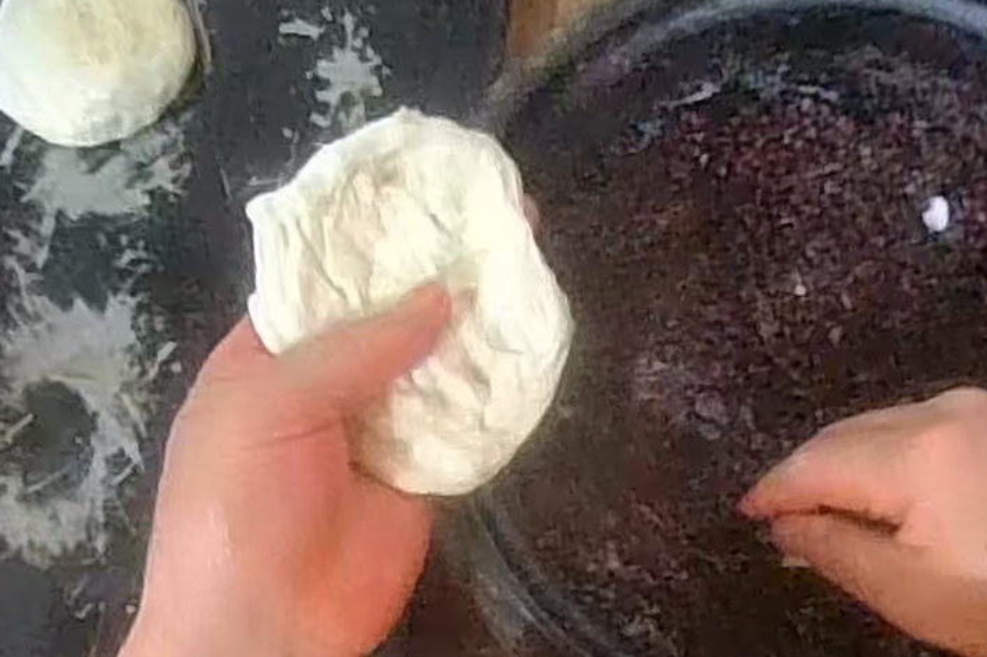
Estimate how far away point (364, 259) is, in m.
0.289
